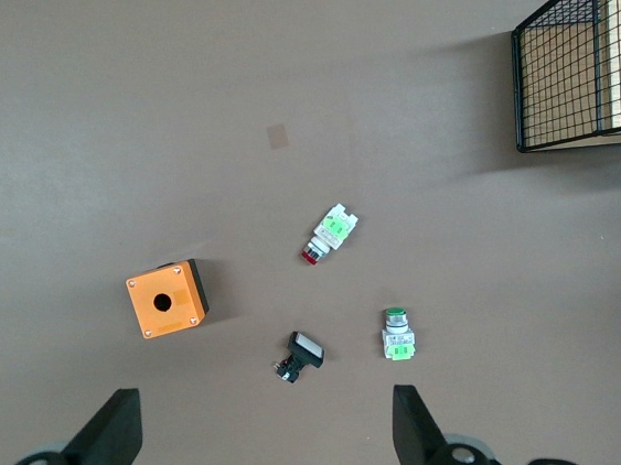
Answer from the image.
Along the approach axis only, how far from the fingertips to the orange box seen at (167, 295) in inches?
=> 13.9 in
How big is the sideways gap from the hand to the orange box, and which way in inches?
=> 5.8 in to the left
